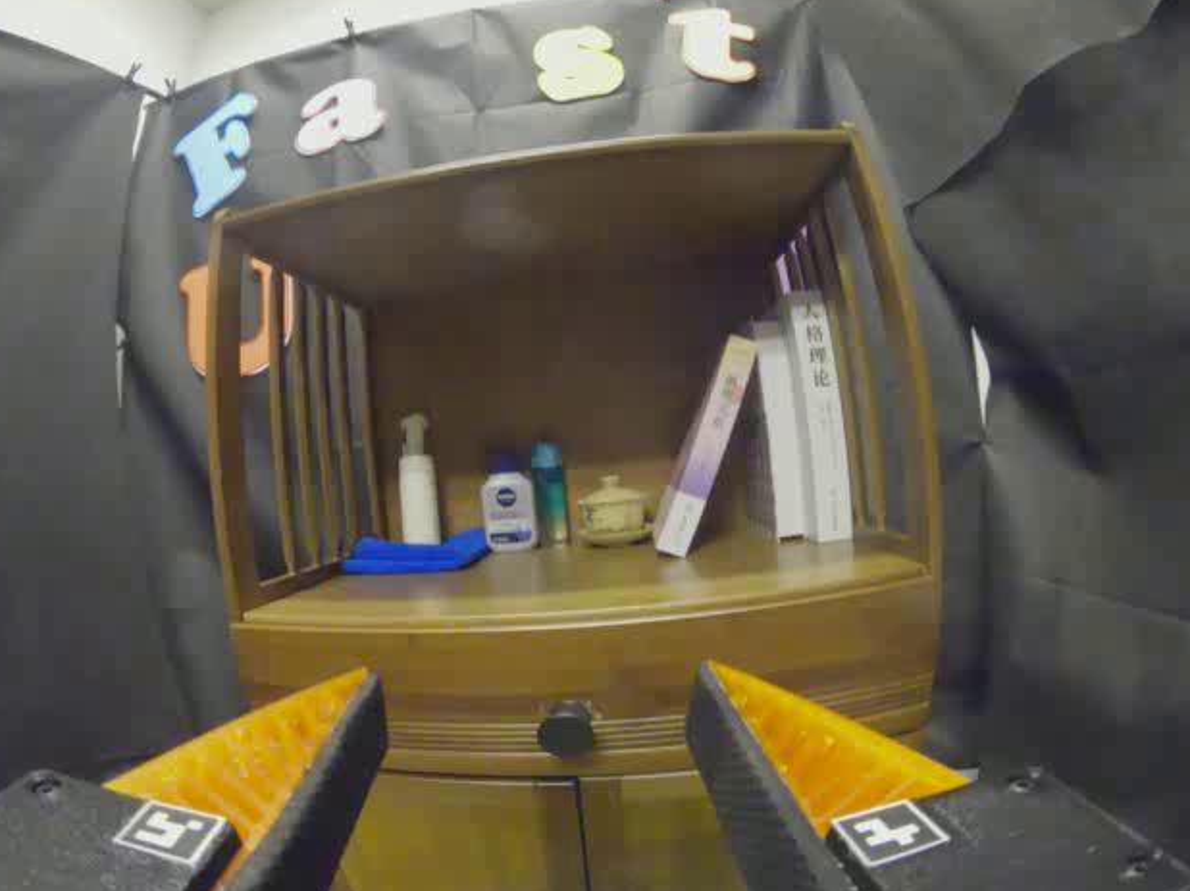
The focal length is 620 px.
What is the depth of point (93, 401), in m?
1.068
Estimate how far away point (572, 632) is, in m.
0.416
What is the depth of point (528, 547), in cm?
73.2
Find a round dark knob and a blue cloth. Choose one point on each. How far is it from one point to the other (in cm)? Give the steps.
Round dark knob: pixel (570, 714), depth ≈ 37.6 cm
Blue cloth: pixel (382, 555), depth ≈ 64.8 cm
Offset across the image ≈ 20.6 cm
Depth offset = 64.8 − 37.6 = 27.2 cm
Total distance = √(offset across the image² + depth offset²) = √(20.6² + 27.2²) = 34.1 cm
